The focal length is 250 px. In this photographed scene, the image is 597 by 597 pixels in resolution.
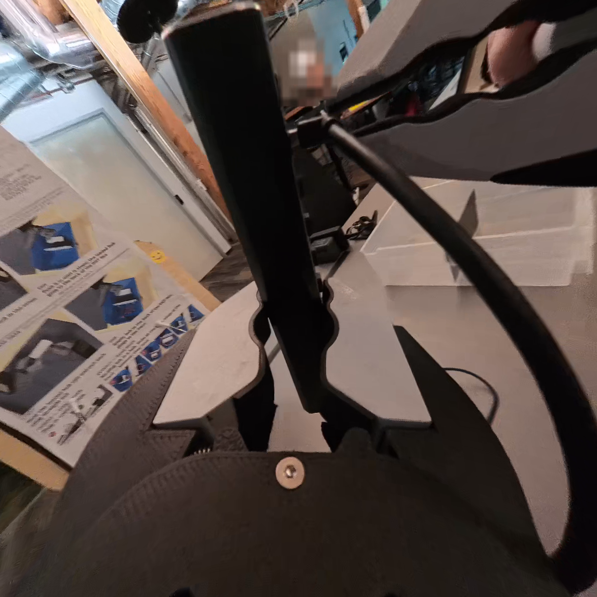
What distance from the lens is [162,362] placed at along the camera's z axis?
79 millimetres

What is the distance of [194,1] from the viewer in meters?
3.032

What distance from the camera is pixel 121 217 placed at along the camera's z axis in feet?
11.120

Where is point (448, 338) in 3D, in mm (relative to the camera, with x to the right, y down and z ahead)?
(221, 60, 370)

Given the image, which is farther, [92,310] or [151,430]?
[92,310]

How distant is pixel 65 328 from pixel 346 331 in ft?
1.499

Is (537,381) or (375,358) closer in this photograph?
(537,381)

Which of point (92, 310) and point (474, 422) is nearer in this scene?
point (474, 422)

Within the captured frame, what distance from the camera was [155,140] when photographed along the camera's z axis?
3.959m

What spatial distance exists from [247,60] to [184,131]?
3.273 m

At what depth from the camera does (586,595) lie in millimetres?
176

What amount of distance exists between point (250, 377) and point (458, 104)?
0.105 metres

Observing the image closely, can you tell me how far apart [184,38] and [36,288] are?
18.44 inches

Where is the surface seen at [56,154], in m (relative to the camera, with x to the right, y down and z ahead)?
(-2.842, -1.686, 2.937)

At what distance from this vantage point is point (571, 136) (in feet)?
0.250

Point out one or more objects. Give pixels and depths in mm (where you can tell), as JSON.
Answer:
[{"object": "small black adapter", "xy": [326, 245], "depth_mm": 690}, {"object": "printed instruction sheet", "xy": [80, 307], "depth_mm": 382}, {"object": "thin blue wire", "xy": [494, 399]}, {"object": "clear plastic bin", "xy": [484, 245]}, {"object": "grey table", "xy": [436, 339], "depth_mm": 379}, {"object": "black USB hub", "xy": [245, 181], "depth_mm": 73}]

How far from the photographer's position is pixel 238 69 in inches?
2.30

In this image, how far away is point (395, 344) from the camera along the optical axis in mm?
85
